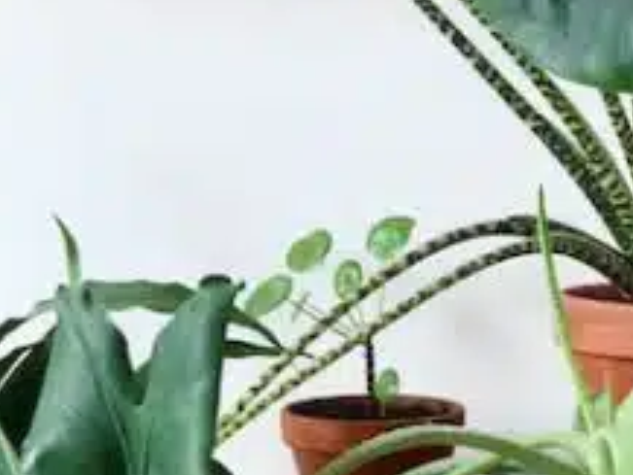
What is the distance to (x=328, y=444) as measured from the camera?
63.9 inches

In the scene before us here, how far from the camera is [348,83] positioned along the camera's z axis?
183 cm

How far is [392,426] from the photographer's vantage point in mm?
1628

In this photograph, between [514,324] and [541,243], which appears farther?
[514,324]

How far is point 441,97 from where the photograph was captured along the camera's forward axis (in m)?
1.81

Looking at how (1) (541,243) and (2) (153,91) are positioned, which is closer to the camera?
(1) (541,243)

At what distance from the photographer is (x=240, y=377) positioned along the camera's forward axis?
186 centimetres

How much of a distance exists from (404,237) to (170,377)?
0.50 m

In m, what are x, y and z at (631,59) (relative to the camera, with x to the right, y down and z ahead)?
(0.13, -0.07, 1.09)

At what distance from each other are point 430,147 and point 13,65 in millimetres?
300

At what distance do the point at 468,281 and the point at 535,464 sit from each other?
0.53 meters

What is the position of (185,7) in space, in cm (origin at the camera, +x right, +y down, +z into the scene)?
(-9, -16, 185)

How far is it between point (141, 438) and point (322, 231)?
542 millimetres

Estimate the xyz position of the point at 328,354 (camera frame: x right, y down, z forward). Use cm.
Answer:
(1, 7, 167)

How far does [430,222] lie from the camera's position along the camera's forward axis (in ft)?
5.97

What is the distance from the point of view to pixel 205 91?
1852 mm

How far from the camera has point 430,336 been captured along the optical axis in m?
1.82

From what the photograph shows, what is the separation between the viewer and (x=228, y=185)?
1853mm

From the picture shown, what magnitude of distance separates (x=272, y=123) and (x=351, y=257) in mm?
106

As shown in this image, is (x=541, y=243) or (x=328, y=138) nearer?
(x=541, y=243)

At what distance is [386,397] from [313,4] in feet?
0.99
